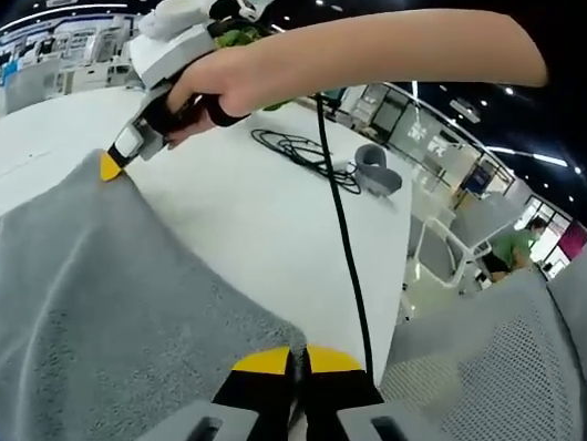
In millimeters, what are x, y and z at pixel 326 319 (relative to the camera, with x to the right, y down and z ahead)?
(31, 95, 210)

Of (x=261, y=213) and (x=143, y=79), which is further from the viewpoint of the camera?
(x=261, y=213)

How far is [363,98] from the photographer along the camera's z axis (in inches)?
220.73

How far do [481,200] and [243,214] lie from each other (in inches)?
63.08

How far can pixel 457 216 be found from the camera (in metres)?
1.310

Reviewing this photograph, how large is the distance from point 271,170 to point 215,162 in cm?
10.9

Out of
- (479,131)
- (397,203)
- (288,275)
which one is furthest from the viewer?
(479,131)

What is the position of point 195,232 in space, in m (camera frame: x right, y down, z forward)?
(-0.105, 0.011, 0.236)

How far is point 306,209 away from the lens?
364 millimetres

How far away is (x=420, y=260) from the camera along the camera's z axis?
3.395 ft

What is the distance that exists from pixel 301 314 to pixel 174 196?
8.10 inches

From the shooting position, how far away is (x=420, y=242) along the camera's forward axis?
954mm

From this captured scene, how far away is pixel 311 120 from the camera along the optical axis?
1.165m

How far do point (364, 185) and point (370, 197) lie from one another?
0.133ft

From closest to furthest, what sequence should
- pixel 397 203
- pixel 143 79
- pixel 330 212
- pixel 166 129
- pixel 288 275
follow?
1. pixel 143 79
2. pixel 166 129
3. pixel 288 275
4. pixel 330 212
5. pixel 397 203

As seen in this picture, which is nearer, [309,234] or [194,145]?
[309,234]

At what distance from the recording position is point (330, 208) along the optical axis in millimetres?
401

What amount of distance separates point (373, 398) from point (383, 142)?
6.363 m

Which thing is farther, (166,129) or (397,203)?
(397,203)

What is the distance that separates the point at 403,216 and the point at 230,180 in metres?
0.415

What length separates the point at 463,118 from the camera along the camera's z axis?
419.0 centimetres

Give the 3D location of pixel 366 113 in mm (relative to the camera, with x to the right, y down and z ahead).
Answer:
(1905, -2937, 5698)

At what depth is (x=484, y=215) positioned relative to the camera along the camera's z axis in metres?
1.031
